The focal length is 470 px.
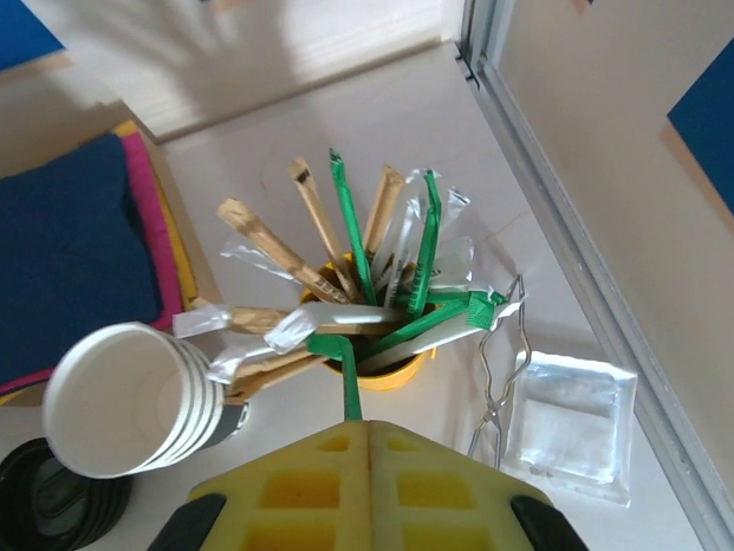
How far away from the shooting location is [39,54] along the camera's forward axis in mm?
395

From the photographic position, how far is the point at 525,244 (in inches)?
17.40

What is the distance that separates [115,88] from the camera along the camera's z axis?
0.451m

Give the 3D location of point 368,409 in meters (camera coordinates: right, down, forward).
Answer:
(0.001, 0.118, 0.409)

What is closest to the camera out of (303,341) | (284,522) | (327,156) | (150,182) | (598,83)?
(284,522)

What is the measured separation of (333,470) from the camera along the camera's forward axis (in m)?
0.071

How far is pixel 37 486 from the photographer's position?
0.366 meters

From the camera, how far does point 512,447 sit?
1.265ft

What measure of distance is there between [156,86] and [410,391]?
1.284 feet

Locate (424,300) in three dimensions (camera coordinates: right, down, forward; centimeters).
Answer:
(3.8, 1.7, 30.4)

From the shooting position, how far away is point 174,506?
398 mm

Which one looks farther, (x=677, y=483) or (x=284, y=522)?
(x=677, y=483)

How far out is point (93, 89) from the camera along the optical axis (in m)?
0.444

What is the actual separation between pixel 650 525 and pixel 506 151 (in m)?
0.364

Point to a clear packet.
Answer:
(571, 421)

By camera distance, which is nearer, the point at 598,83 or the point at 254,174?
the point at 598,83

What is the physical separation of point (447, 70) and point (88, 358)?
0.454m

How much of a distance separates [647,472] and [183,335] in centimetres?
37.5
